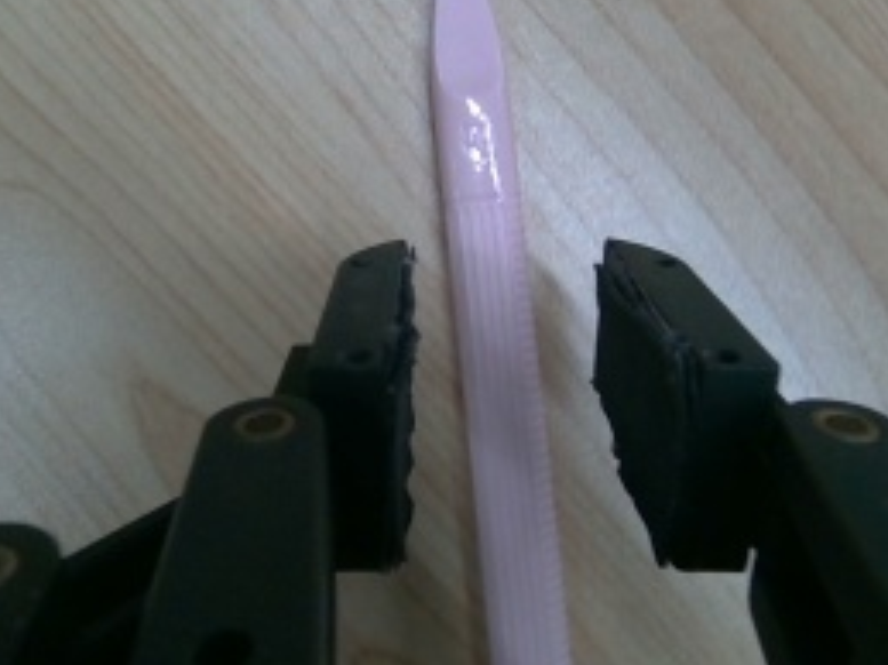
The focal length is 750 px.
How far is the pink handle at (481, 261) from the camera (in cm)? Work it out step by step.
Real span ≈ 1.3 cm
Edges: (451, 265), (526, 257)
Span in the image = sqrt((526 - 451)^2 + (265 - 257)^2) = 75 px
Distance = focal length * real span / span in the image = 750 * 1.3 / 75 = 13.0 cm
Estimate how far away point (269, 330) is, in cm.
12.6
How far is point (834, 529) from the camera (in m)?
0.057
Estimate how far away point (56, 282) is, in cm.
12.5
